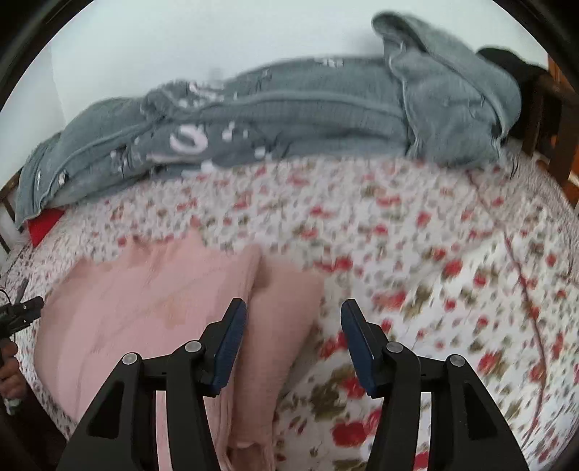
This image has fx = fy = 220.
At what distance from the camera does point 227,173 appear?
41.9cm
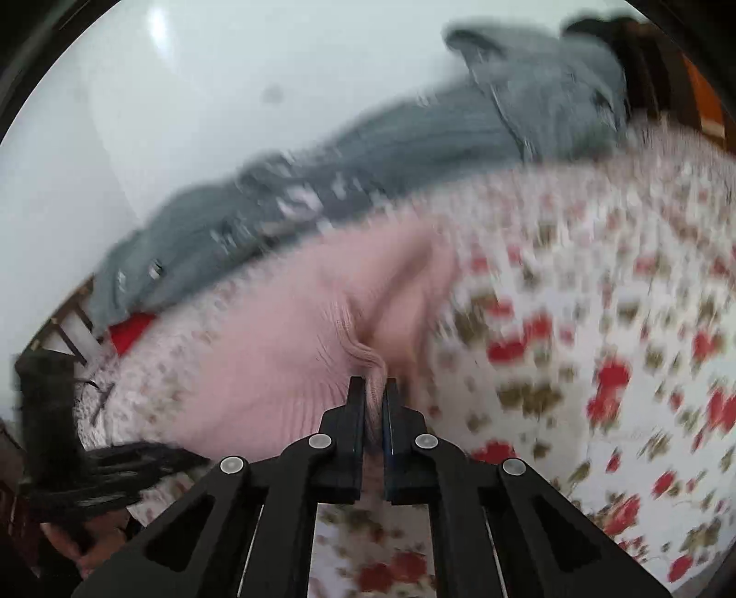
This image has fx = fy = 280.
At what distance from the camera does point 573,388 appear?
10.9cm
